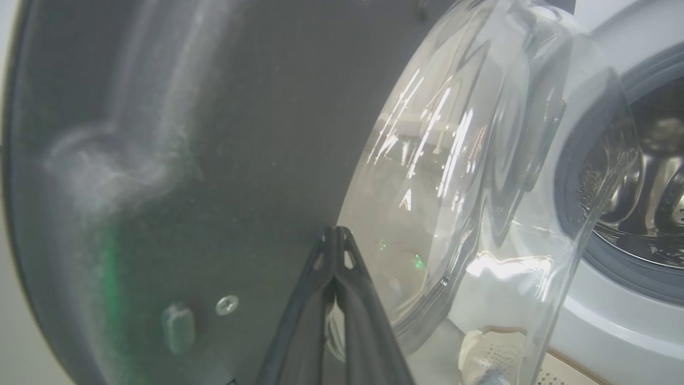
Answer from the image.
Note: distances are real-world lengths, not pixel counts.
distance from the spot at x=635, y=282 to the spot at x=641, y=274 - 14 mm
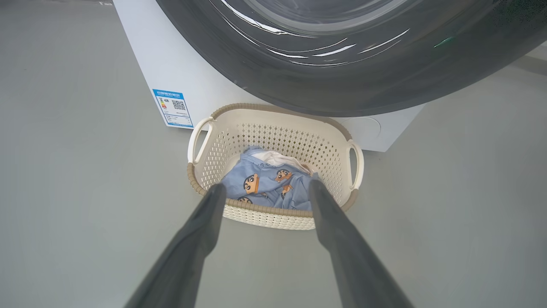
distance from the washing machine near x=171, y=64 to the spot at x=336, y=44 - 282 mm
